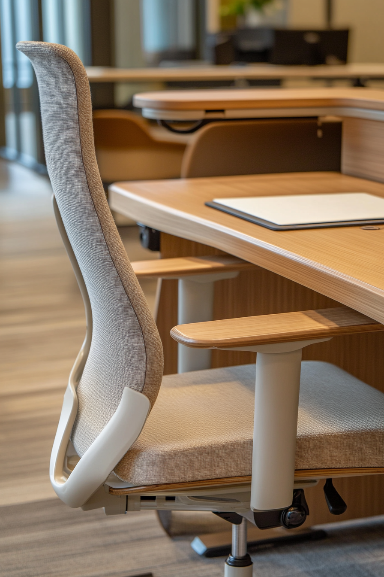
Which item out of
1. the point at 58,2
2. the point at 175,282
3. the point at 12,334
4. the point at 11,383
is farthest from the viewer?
the point at 58,2

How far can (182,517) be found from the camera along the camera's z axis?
167 centimetres

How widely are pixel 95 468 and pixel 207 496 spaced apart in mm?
162

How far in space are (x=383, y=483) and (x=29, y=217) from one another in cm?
431

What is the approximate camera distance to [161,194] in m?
1.56

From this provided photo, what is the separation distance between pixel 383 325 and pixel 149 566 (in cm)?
86

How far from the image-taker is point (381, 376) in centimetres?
155

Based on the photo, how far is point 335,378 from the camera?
3.98ft

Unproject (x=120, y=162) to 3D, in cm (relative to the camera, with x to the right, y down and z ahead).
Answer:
(-41, -73, 413)

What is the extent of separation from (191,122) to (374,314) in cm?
426

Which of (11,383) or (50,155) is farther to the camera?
(11,383)

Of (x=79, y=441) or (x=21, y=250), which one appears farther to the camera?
(x=21, y=250)

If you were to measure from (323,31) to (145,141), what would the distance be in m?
1.71

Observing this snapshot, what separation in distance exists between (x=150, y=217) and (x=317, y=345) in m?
0.48

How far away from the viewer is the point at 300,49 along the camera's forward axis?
495cm

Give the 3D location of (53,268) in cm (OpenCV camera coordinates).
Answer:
(-79, -11, 405)

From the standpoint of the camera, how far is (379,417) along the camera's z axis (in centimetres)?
104

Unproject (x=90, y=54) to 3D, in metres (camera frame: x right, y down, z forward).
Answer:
(-0.97, -2.24, 6.82)

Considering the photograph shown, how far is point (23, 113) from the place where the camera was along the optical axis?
26.4 ft

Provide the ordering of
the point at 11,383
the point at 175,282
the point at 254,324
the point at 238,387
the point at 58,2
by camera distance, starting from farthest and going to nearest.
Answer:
1. the point at 58,2
2. the point at 11,383
3. the point at 175,282
4. the point at 238,387
5. the point at 254,324

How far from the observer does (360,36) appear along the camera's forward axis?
803cm

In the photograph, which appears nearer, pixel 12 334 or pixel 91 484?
pixel 91 484

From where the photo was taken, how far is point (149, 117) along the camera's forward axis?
6.11ft
